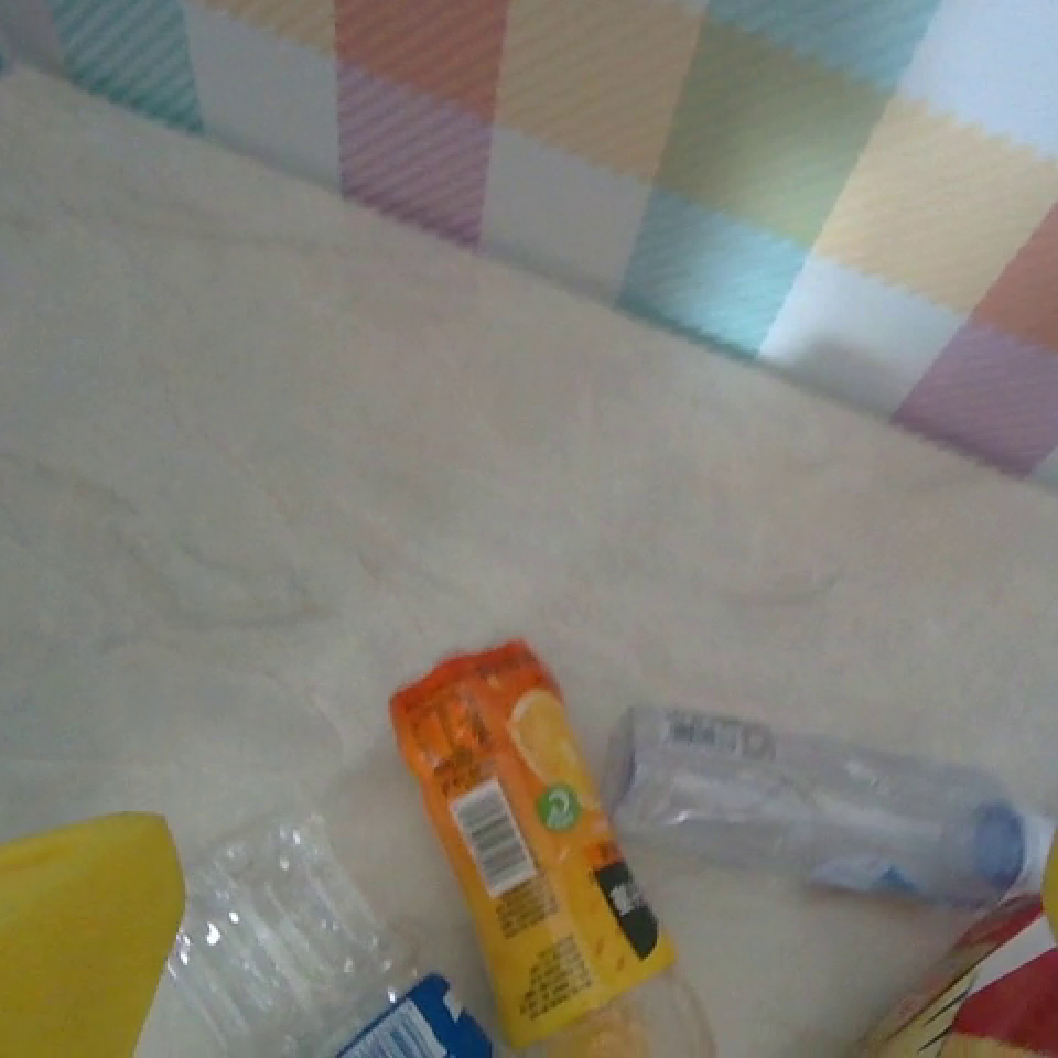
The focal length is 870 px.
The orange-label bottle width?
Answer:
It's about 5.2cm across.
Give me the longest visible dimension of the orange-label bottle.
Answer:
Roughly 12.0cm at its longest.
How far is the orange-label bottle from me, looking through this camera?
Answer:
The depth is 27.0cm.
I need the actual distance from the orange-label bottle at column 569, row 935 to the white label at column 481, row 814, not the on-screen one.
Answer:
Roughly 4.7cm.
